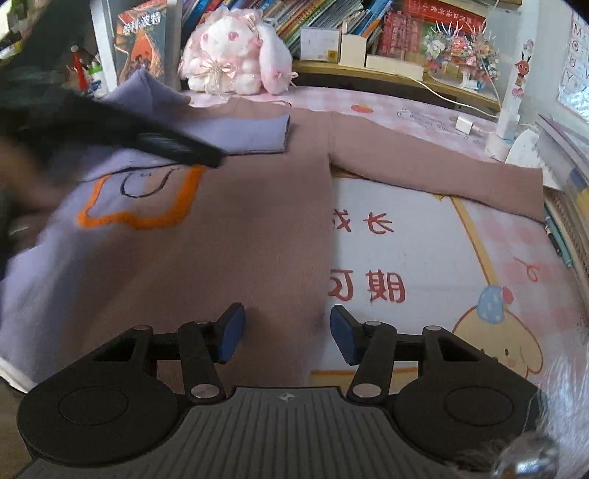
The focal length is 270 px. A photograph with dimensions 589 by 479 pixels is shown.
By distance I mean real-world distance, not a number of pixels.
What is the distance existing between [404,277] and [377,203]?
0.081m

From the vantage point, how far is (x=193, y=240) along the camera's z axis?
20.2 centimetres

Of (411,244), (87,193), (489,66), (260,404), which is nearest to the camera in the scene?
(260,404)

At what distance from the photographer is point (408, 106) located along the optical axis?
1.393ft

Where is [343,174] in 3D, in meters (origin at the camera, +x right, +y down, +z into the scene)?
(0.059, -0.072, 0.268)

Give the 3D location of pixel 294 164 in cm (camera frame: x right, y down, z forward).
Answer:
(1.0, -7.9, 26.2)

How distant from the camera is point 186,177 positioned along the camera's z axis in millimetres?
257

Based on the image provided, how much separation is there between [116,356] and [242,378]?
82 millimetres

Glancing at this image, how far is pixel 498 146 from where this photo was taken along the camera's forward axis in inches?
12.00

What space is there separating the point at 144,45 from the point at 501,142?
0.679 metres

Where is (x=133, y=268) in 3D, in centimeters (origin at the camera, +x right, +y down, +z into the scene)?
(-11.4, 1.7, 18.5)

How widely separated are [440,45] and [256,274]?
594 mm

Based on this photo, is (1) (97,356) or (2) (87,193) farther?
(2) (87,193)

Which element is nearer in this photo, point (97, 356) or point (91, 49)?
point (97, 356)

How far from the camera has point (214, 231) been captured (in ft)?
0.681

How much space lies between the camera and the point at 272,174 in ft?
0.828

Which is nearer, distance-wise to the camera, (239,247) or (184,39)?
(239,247)

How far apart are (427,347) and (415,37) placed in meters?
0.631

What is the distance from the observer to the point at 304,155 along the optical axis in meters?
0.275

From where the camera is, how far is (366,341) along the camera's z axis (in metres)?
0.090

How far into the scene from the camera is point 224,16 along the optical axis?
0.349 metres

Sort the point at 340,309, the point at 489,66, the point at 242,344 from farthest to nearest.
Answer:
the point at 489,66
the point at 242,344
the point at 340,309

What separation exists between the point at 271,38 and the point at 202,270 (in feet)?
1.361
